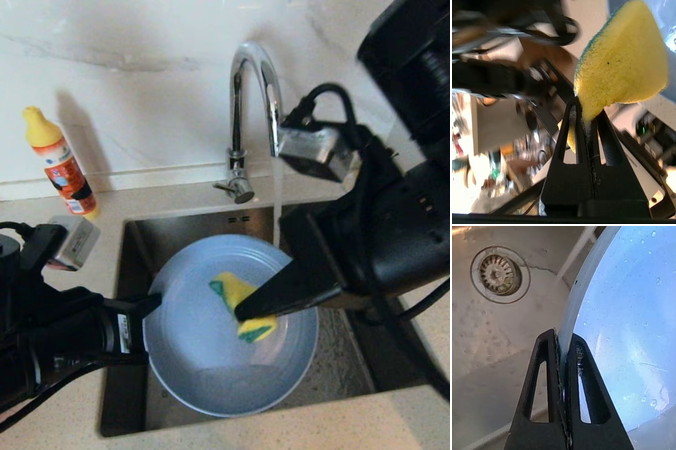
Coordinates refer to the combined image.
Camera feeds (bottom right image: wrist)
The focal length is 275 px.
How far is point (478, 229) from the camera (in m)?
0.51
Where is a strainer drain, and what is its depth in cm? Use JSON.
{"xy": [500, 274], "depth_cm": 51.5}
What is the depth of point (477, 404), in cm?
47.1
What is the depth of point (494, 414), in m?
0.48
